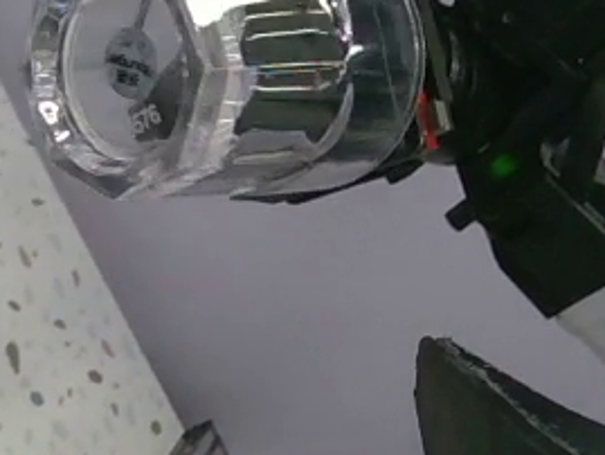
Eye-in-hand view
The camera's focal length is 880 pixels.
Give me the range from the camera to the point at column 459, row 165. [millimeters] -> About 375mm from the camera.
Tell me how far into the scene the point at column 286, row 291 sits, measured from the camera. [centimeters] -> 84.6cm, roughly.
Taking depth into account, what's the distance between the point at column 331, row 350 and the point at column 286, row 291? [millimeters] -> It's about 71mm.
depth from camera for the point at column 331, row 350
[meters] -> It's 0.852m away.
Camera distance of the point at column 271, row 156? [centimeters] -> Close to 17.5cm.
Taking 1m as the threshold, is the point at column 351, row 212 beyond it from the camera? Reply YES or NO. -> NO
